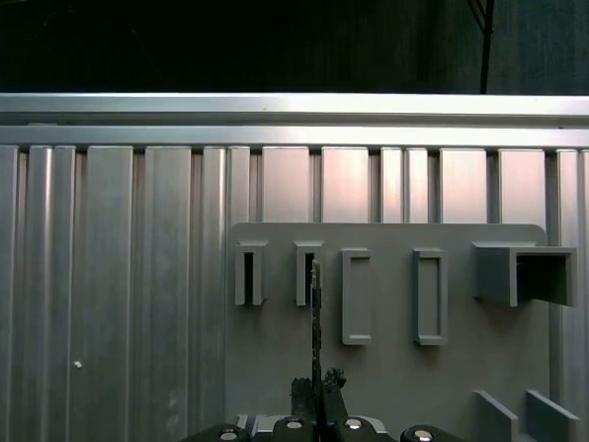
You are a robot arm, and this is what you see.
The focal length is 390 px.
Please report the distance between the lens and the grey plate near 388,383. Around 9.8 in.
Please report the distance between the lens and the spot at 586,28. Around 44.4 in.
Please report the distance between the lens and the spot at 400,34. Around 43.6 in.
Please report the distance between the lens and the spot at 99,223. Around 10.1 in.
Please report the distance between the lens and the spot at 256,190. Around 10.3 in.
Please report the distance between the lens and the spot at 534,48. Around 43.9 in.
